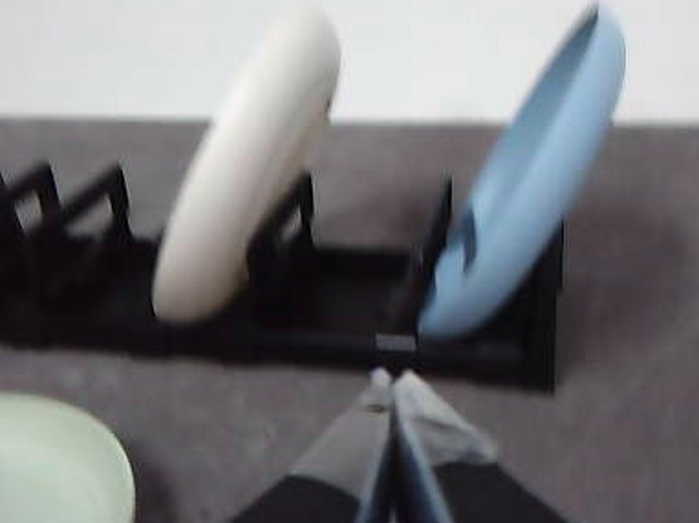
How far is it from the spot at <238, 44> over to the spot at <156, 185>? I need it in millimetres. ~201 mm
Estimate how far from the lens the spot at <238, 44> is. I need it in millimetres. ~832 mm
How distant is the spot at <293, 423> from the spot at <202, 311>? I need it in millimetres. ~78 mm
